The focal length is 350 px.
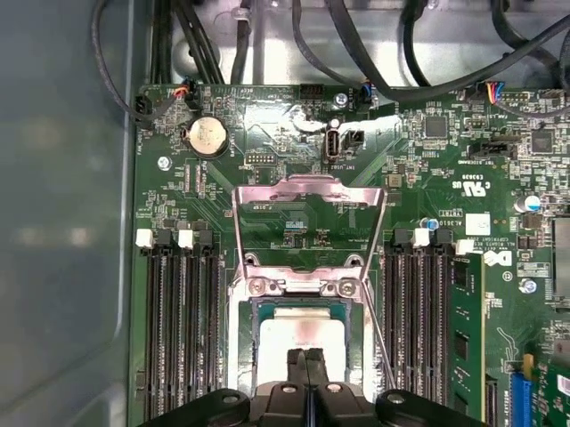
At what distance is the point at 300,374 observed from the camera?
0.132 meters

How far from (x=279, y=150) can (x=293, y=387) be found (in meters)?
0.119

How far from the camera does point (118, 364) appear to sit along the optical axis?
0.581 ft

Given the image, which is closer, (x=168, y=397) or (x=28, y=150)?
(x=28, y=150)

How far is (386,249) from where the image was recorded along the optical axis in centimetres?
18.7

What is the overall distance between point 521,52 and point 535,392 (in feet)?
0.557

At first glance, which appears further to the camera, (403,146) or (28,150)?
(403,146)

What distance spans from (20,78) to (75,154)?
36 millimetres

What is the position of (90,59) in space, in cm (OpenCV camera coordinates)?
(-8.4, -6.9, 15.1)

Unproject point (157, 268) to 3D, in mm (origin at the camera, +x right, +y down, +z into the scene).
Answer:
(-66, 26, 183)

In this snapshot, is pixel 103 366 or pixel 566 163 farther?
pixel 566 163

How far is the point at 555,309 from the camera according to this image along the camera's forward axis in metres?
0.187

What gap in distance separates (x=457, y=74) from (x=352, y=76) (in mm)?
62

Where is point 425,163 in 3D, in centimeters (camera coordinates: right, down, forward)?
(7.6, -3.0, 19.0)

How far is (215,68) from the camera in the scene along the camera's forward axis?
8.03 inches

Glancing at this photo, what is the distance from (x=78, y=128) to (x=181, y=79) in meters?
0.084

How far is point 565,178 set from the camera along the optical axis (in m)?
0.190

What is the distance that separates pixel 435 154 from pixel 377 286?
0.256ft

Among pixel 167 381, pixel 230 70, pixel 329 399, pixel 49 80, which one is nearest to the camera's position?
pixel 329 399

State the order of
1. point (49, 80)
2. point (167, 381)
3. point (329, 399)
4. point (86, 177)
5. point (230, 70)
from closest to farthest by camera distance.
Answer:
1. point (329, 399)
2. point (49, 80)
3. point (86, 177)
4. point (167, 381)
5. point (230, 70)

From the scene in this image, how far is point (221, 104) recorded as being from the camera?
19.2 cm

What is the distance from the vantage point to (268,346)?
17.8 cm

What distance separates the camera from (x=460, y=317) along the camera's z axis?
0.171m
